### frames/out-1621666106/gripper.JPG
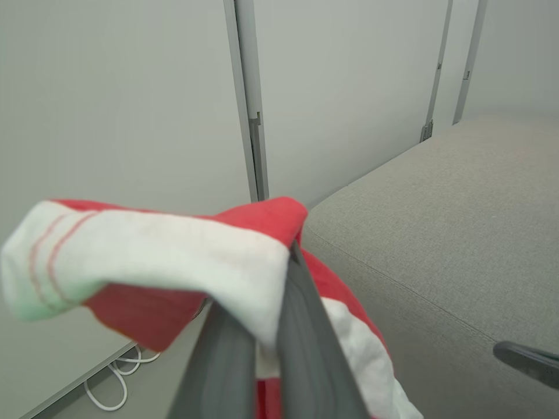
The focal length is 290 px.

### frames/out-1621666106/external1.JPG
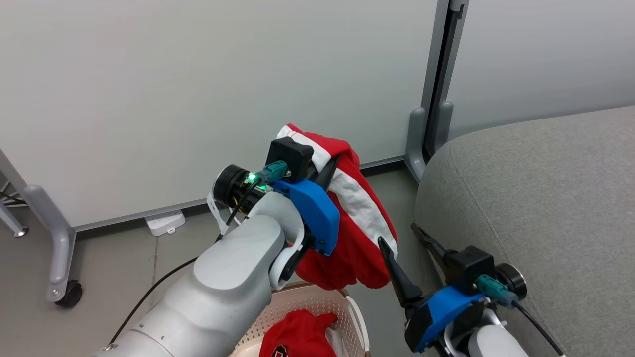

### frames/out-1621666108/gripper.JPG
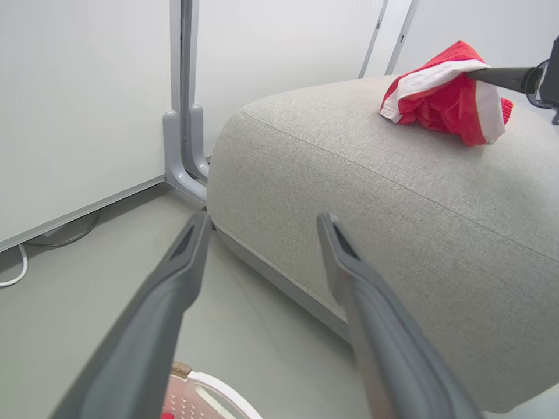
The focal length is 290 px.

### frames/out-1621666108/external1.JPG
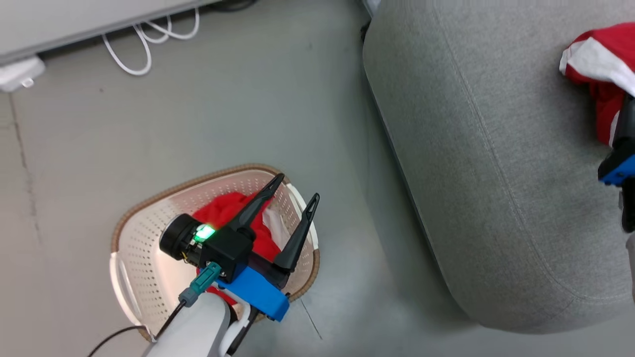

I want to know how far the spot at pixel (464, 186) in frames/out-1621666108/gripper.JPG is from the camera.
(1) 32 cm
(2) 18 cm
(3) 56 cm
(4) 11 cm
1
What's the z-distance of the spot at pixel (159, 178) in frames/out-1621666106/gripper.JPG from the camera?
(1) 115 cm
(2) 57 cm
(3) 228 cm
2
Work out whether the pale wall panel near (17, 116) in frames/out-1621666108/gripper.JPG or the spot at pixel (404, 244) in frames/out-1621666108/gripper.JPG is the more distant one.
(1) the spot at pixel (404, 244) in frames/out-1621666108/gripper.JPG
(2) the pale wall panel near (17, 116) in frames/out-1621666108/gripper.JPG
2
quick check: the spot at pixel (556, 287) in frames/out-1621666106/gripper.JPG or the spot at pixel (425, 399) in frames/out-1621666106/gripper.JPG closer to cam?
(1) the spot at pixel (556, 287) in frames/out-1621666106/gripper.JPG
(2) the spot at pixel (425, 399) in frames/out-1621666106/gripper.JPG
1
